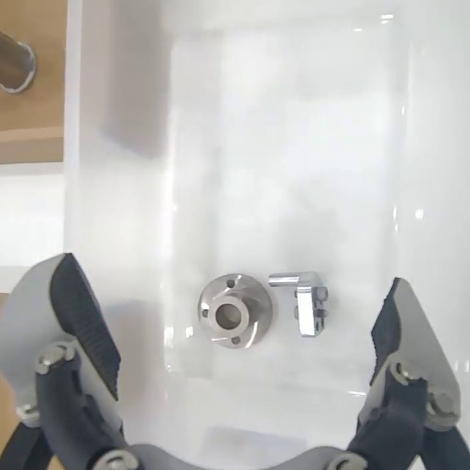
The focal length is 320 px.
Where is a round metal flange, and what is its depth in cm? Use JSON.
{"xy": [233, 309], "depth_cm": 21.9}
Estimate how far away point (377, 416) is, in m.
0.075
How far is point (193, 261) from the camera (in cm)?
24.1
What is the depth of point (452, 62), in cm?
19.1
